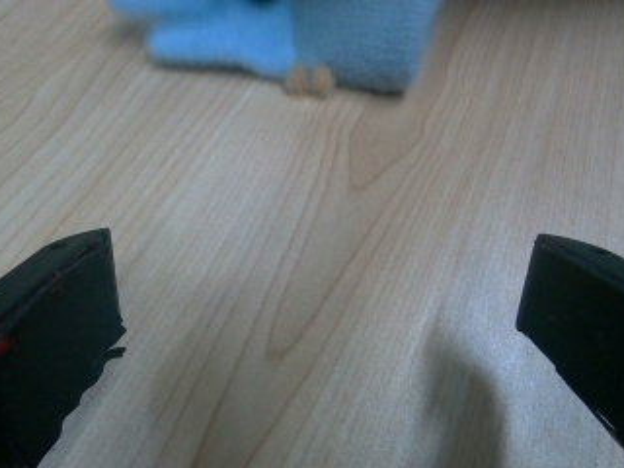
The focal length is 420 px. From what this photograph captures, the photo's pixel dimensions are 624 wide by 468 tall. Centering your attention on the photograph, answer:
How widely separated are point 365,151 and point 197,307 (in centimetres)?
7.6

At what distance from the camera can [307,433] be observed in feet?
0.33

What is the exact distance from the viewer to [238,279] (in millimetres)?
120

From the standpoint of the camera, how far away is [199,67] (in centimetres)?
16.7

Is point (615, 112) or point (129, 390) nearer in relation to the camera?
point (129, 390)

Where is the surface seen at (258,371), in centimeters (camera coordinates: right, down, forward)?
(-1.4, 3.5, 10.7)

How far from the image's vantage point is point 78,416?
10.0cm

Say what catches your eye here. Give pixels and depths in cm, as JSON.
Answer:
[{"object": "pale wooden table", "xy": [275, 234], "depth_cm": 12.8}]

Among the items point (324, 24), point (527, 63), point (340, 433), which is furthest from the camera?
point (527, 63)

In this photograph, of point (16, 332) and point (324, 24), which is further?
point (324, 24)

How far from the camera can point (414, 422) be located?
10.3 centimetres

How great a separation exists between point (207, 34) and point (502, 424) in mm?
161

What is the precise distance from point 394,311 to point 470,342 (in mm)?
21

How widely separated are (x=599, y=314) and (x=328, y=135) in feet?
0.33

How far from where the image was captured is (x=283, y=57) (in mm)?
158

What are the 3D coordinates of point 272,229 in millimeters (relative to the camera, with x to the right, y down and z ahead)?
(-12, -1, 129)

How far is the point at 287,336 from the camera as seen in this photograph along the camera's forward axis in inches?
4.42

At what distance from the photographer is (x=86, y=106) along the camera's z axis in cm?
15.5
